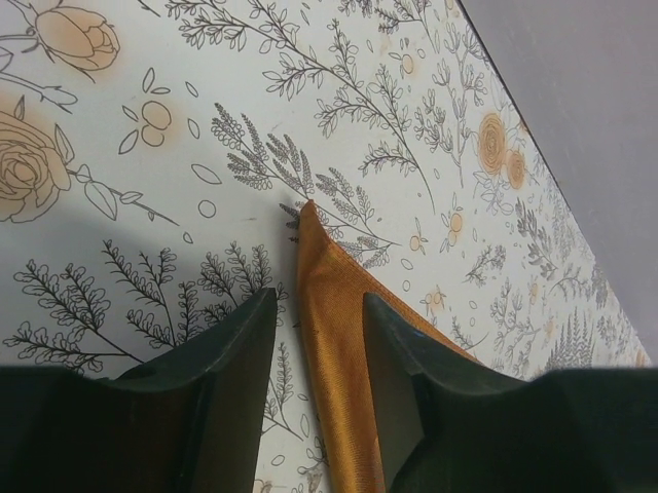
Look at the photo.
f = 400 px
**the depth at point (446, 186) (centimeters)? Roughly is fine.**
23 cm

**Nearer to camera: point (151, 345), or point (476, 100)?**
point (151, 345)

**Depth to point (652, 144), please. Measure in centimeters. Roughly is fine.**
30 cm

**depth check: point (565, 441) vs point (472, 122), which is farther**
point (472, 122)

**I'd like to know the distance between point (147, 131) and point (151, 345). Measure in centimeters. Roughly is fine.**
7 cm

**Does point (147, 131) fall at a range of less than 30 cm from the camera? Answer yes or no.**
yes

